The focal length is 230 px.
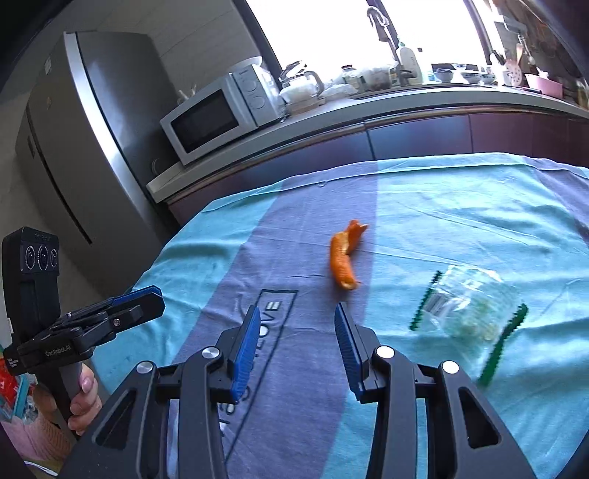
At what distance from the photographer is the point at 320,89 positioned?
79.2 centimetres

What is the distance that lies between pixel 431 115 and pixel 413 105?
0.205 feet

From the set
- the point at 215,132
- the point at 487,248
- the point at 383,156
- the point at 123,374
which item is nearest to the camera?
the point at 487,248

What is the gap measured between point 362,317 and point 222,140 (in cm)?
82.9

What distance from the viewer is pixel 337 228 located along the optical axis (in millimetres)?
248

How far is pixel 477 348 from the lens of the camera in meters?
0.096

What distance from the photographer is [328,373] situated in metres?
0.134

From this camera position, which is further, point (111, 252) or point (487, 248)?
point (111, 252)

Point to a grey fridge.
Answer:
[81, 140]

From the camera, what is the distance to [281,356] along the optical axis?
0.156m

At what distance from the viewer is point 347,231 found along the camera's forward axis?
0.209m

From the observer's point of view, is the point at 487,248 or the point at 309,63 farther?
the point at 309,63

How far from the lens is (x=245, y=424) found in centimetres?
12.1

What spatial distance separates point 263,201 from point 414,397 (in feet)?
1.210

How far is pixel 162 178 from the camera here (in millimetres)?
739

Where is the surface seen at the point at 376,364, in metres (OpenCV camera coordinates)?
(0.030, 0.040, 0.073)

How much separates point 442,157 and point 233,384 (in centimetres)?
36.8

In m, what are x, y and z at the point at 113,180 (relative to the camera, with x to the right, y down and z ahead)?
(-0.630, -0.261, 0.562)
